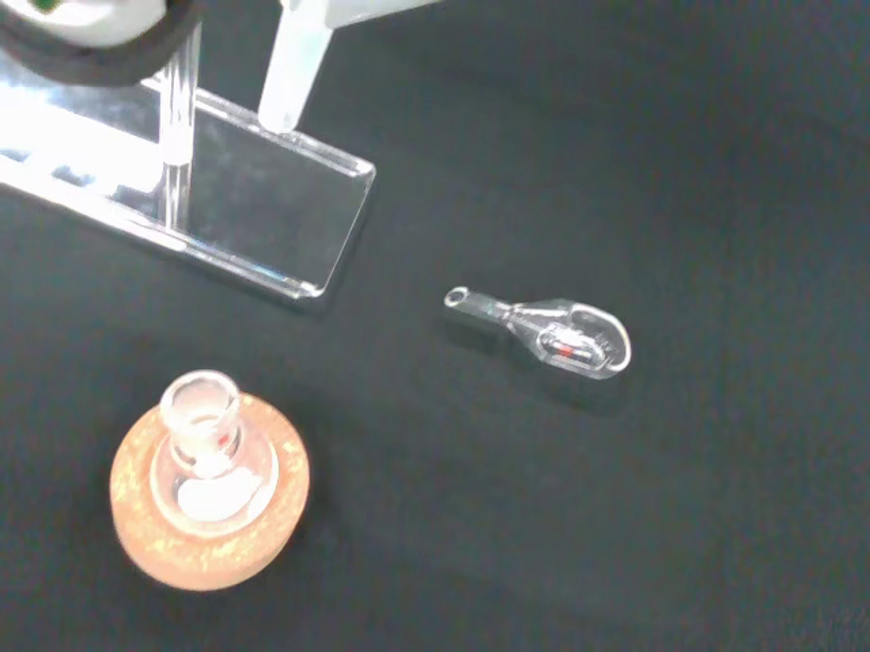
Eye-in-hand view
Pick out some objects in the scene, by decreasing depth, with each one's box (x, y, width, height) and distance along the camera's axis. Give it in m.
- clear glass flask: [445, 287, 187, 93], 0.458 m
- clear acrylic stand: [0, 27, 375, 275], 0.442 m
- clear glass flask: [150, 371, 129, 167], 0.335 m

